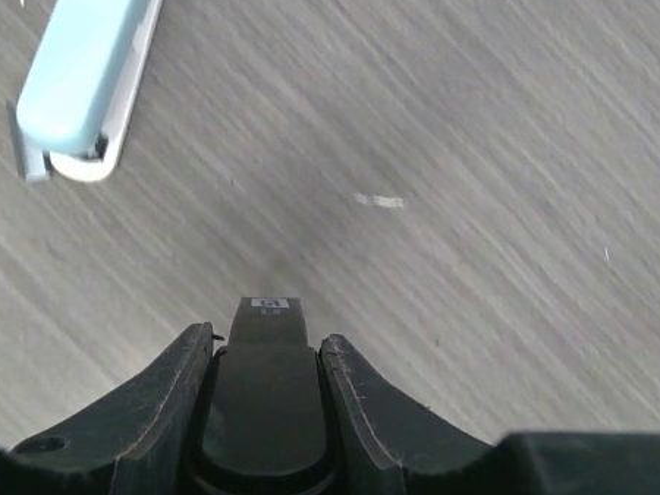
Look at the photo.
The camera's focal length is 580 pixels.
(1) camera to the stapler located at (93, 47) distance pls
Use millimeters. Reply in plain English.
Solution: The camera is separated from the stapler located at (93, 47) by 211 millimeters.
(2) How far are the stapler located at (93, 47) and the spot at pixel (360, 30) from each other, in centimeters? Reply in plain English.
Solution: The straight-line distance between the stapler located at (93, 47) and the spot at pixel (360, 30) is 12.6 centimeters.
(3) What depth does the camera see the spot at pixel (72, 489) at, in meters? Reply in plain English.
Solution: From where the picture was taken, the spot at pixel (72, 489) is about 0.048 meters away.
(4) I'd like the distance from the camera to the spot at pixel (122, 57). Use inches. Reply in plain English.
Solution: From the viewpoint of this photo, the spot at pixel (122, 57) is 8.8 inches away.
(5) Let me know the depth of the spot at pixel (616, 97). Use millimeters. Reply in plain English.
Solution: From where the picture was taken, the spot at pixel (616, 97) is about 295 millimeters away.
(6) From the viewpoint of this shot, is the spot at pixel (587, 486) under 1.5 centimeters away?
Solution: No.
